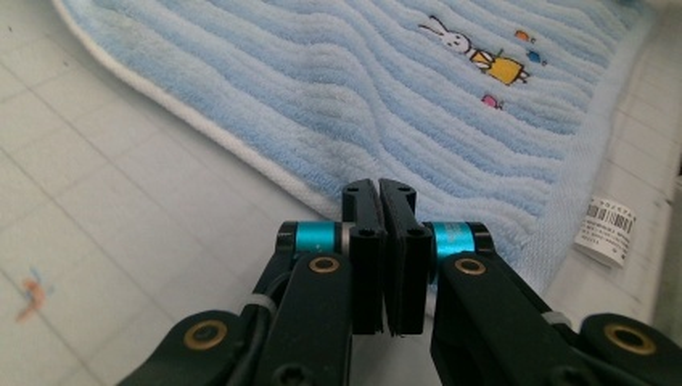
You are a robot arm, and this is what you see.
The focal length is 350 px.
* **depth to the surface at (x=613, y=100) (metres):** 0.174
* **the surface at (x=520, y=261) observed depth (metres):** 0.098
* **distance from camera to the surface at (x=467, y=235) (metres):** 0.081
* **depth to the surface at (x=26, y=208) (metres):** 0.103
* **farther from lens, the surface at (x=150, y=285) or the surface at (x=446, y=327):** surface at (x=150, y=285)
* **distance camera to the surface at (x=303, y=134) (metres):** 0.131
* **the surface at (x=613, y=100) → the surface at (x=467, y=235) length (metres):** 0.154
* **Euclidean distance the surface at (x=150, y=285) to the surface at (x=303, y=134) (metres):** 0.071
